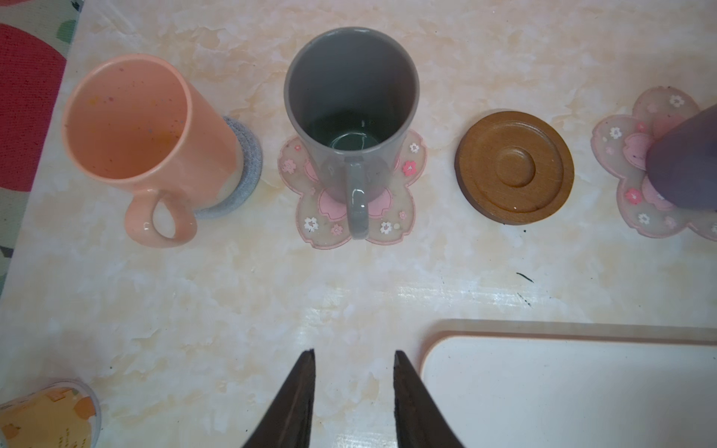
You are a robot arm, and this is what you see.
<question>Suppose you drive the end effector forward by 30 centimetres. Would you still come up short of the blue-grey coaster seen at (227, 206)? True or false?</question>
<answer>False</answer>
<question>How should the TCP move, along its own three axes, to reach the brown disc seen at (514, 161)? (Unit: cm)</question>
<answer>Right by 16.1 centimetres, up by 2.4 centimetres, forward by 18.7 centimetres</answer>
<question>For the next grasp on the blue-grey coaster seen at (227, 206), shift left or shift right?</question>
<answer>Left</answer>
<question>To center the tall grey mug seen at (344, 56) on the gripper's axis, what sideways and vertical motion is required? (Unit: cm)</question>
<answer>Left by 0.6 centimetres, up by 10.4 centimetres</answer>
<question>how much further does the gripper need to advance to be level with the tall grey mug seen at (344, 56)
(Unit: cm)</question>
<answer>~13.5 centimetres</answer>
